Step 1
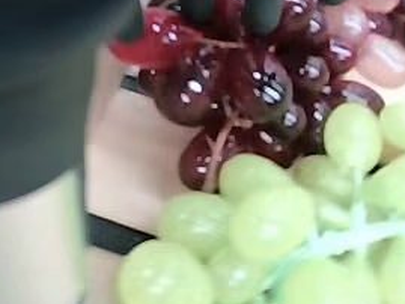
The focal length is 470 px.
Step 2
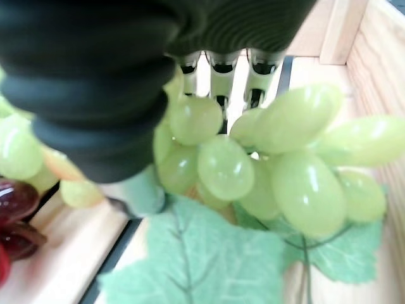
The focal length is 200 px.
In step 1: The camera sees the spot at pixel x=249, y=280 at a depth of 14.6 cm.
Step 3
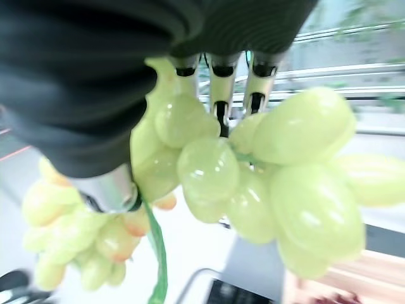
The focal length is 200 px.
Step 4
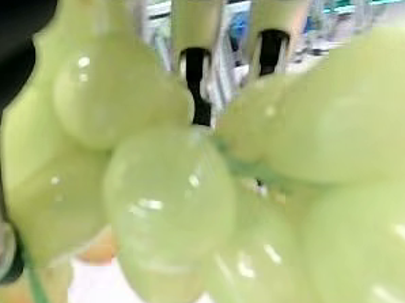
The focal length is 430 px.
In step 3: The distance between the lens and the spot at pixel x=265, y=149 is 9.7 cm.
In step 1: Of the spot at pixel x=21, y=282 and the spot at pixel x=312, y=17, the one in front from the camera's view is the spot at pixel x=21, y=282.
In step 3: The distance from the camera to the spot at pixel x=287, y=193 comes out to 8.8 cm.
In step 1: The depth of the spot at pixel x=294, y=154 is 18.7 cm.
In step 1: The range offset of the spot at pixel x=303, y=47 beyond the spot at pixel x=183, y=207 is 2.8 cm.
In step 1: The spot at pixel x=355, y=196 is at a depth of 17.1 cm.
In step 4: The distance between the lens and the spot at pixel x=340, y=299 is 9.4 cm.
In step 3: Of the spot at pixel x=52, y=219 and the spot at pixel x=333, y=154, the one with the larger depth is the spot at pixel x=52, y=219.
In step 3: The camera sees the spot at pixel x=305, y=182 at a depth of 8.5 cm.
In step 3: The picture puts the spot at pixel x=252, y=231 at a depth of 10.0 cm.
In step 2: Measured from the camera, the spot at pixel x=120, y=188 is 9.5 cm away.
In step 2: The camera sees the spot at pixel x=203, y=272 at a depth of 11.5 cm.
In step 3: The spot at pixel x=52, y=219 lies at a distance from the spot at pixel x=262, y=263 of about 51.9 cm.
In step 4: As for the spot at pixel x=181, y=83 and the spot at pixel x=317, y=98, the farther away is the spot at pixel x=181, y=83.
